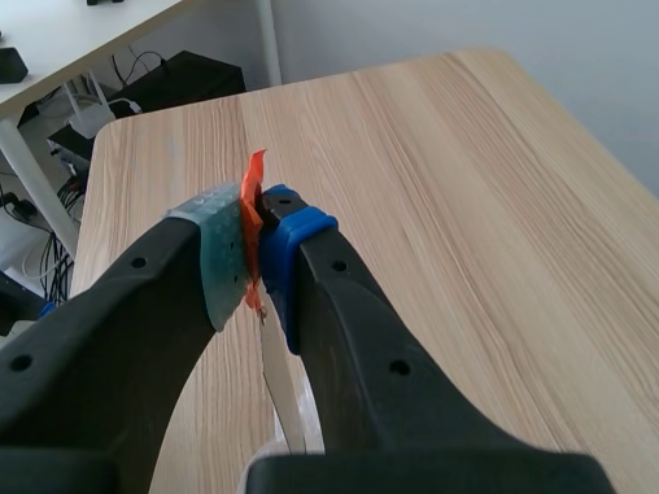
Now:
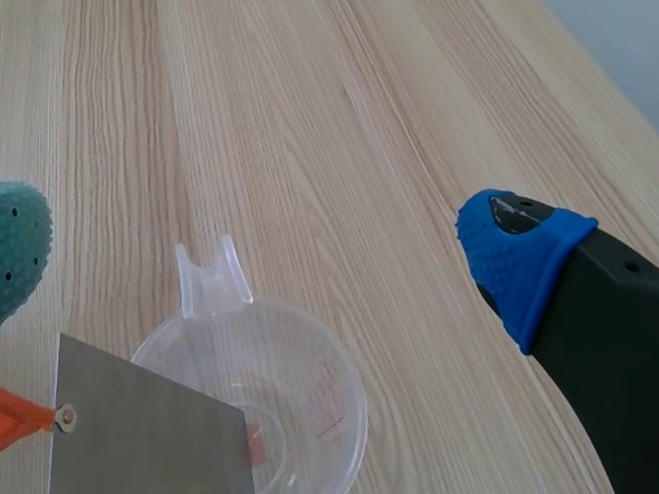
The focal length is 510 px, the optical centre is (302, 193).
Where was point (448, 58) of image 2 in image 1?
[494, 194]
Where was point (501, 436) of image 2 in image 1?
out of view
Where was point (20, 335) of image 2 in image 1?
[167, 452]
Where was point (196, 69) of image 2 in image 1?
hidden
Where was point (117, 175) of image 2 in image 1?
[230, 322]
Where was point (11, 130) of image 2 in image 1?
hidden
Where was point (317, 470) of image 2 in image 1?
out of view
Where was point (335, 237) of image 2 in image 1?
hidden
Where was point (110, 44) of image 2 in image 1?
hidden
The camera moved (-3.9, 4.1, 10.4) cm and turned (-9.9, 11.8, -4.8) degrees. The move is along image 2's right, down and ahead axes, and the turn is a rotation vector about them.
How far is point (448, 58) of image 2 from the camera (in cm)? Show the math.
Match in image 1: (494, 194)
Lens distortion: small
Corrected for the turn = (494, 194) rotated by (9.9, -11.8, 4.8) degrees = (386, 118)
Disparity in x = 386 − 448 = -62 px
Pixels from centre = 386 − 302 = 84 px
Depth = (focal length × move right − pixels from centre × move ahead) ÷ disparity = (510 × (-3.9) − 84 × 10.4) ÷ (-62) = (-1989 − 873.6) ÷ (-62) = -2862.6 ÷ (-62) = 46.2 cm
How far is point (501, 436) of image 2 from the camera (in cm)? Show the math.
Match in image 1: out of view, so can't triangulate
Estimated depth ≈ 28.1 cm
